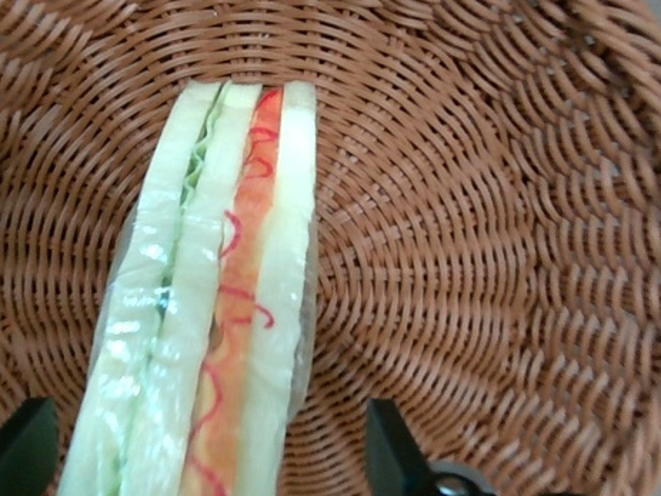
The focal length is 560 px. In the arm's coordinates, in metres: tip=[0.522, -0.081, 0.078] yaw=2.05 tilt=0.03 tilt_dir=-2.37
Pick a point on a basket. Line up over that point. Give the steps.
Basket: at (514, 285)
Spot straight below the gripper: (215, 409)
Gap right in the picture ≈ 0.114 m
Gap up in the picture ≈ 0.022 m
Picture right, in the arm's axes = (cos(yaw), sin(yaw)) = (cos(2.05), sin(2.05)) = (-0.461, 0.887)
Picture up, in the arm's axes = (-sin(yaw), cos(yaw)) = (-0.887, -0.461)
Move = gap right × picture right + gap up × picture up = 0.114 × (-0.461, 0.887) + 0.022 × (-0.887, -0.461) = (-0.072, 0.091) m
Target = tip + move = (0.522, -0.081) + (-0.072, 0.091) = (0.450, 0.010) m
Length of the move = √((-0.072)² + 0.091²) = 0.116 m
Lined up to begin with (within 0.02 m)? 0.116 ≥ 0.02, so no
